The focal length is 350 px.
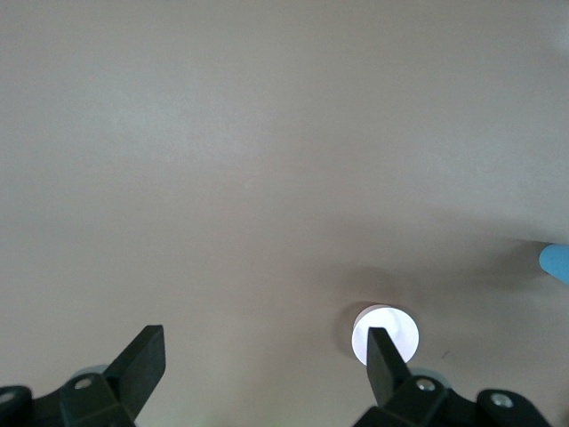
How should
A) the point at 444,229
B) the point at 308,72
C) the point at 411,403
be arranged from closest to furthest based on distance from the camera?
the point at 411,403 → the point at 308,72 → the point at 444,229

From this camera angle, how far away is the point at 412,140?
60.0cm

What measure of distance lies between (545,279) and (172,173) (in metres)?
0.712

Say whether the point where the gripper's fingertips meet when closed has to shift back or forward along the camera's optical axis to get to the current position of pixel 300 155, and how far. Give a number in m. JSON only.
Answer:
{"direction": "forward", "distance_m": 0.439}

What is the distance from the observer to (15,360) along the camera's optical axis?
654 mm

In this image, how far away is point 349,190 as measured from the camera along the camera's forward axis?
0.612 m

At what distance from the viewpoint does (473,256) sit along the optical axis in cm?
63.1

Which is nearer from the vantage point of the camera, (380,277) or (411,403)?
(411,403)

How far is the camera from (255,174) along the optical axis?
1.993 ft

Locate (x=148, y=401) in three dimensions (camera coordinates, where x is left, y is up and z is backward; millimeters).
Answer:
(271, -361, -669)

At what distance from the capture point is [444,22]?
0.572m

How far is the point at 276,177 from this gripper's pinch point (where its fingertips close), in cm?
46.3

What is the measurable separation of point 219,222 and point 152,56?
0.304 m

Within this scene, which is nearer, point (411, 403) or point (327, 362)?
point (411, 403)

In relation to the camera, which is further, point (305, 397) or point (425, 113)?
point (305, 397)

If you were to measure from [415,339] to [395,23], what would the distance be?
0.552 m

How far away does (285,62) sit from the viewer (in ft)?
1.906

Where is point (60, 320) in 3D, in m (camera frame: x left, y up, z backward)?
(0.427, -0.195, -0.643)

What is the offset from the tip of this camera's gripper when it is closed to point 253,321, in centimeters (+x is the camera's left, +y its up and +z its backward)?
(5.2, -13.3, -48.1)

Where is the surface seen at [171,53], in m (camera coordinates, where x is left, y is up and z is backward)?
(0.196, 0.276, -0.578)

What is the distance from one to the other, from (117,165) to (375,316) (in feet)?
1.743

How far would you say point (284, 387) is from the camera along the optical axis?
26.15 inches

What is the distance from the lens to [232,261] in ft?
2.066

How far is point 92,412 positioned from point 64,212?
63.9 centimetres

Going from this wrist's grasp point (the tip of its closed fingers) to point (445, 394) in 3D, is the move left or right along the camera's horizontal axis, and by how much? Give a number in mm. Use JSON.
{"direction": "right", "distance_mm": 56}

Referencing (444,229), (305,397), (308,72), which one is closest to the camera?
(308,72)

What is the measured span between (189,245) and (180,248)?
0.018 metres
